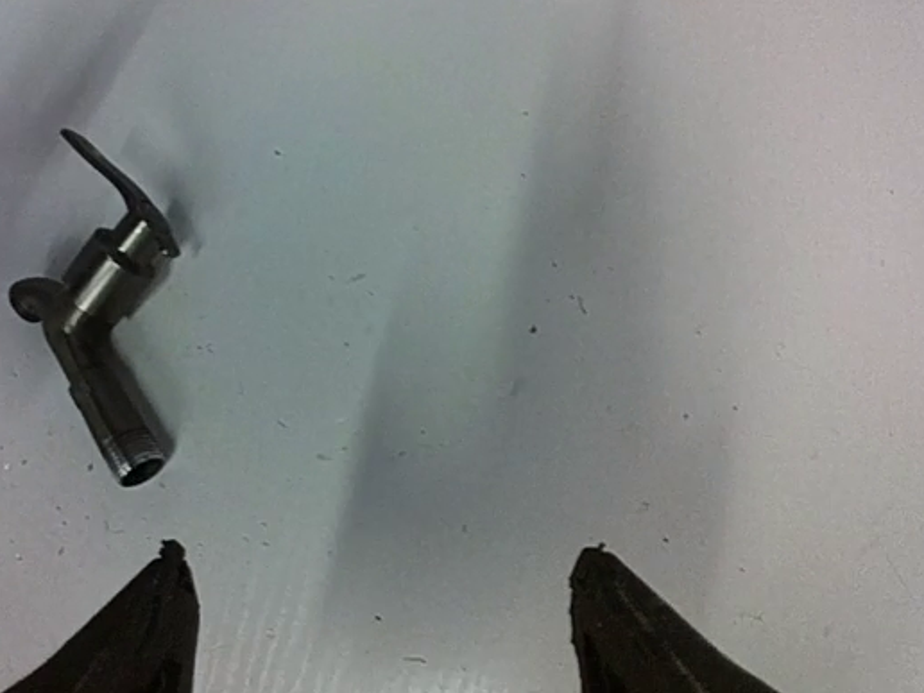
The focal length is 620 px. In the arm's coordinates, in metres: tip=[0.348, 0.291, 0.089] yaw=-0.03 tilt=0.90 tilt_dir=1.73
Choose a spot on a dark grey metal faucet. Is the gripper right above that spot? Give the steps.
Dark grey metal faucet: pixel (111, 276)
Going straight down, the gripper lands at: (455, 565)
Offset right in the picture ≈ -0.120 m
Offset up in the picture ≈ 0.098 m
Picture right, in the arm's axes = (cos(yaw), sin(yaw)) = (cos(-0.03), sin(-0.03)) = (1.000, -0.030)
Picture up, in the arm's axes = (-sin(yaw), cos(yaw)) = (0.030, 1.000)
Move = offset right * picture right + offset up * picture up = -0.120 * (1.000, -0.030) + 0.098 * (0.030, 1.000) = (-0.117, 0.102) m
New position = tip + move = (0.348, 0.291) + (-0.117, 0.102) = (0.231, 0.393) m
Length of the move = sqrt((-0.117)^2 + 0.102^2) = 0.155 m
Lined up (within 0.02 m)? 0.155 >= 0.02, so no
